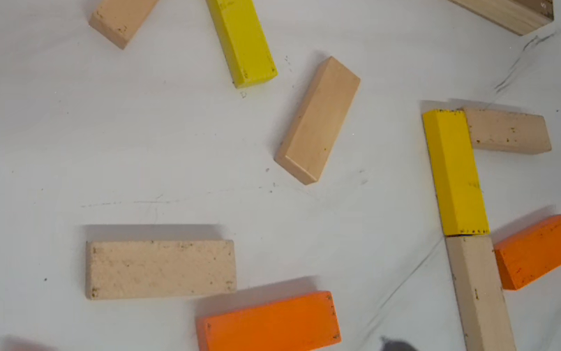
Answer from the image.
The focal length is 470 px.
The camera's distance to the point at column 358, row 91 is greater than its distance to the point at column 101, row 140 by 12 cm.
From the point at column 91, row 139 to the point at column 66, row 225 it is 5 cm.
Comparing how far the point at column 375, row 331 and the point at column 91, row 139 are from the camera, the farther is the point at column 375, row 331.
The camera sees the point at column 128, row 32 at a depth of 28 cm.
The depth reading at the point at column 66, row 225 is 26 cm.
